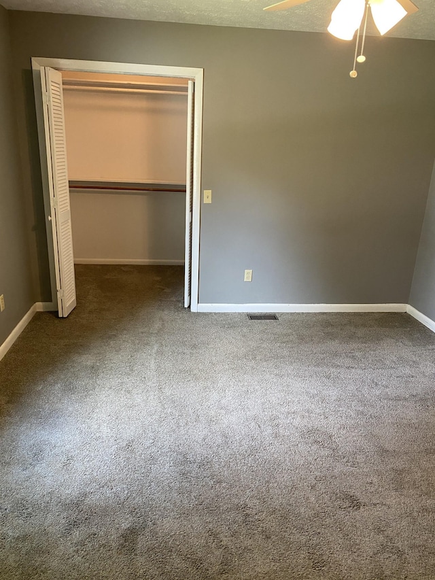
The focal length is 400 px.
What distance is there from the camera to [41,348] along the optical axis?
3.13m

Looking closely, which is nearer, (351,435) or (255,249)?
(351,435)

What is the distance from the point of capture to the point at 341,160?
3.65 meters

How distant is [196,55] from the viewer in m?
3.28

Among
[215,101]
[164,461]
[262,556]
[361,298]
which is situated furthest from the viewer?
[361,298]

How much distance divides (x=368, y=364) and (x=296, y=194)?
1640 mm

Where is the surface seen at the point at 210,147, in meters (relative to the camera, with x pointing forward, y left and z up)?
(3.51, 0.06, 1.25)

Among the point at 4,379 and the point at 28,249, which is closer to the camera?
the point at 4,379

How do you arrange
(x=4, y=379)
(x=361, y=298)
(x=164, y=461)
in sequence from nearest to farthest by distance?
(x=164, y=461), (x=4, y=379), (x=361, y=298)

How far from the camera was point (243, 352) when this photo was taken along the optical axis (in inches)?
126

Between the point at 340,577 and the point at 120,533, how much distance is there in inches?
34.4

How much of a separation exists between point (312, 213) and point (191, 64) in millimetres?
1661

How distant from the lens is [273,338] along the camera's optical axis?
11.4 feet

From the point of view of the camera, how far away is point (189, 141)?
11.5 feet

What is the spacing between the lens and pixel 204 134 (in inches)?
137

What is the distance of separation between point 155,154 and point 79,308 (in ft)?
7.52

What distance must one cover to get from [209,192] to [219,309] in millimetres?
1131

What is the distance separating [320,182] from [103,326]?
236cm

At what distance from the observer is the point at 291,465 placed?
2037 mm

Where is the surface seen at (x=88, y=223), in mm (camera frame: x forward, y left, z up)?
(5281, 1710, 879)

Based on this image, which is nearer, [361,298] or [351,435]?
[351,435]

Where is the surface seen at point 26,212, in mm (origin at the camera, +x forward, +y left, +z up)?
(3490, 1664, 676)

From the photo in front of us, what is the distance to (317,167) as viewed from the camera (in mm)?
3643
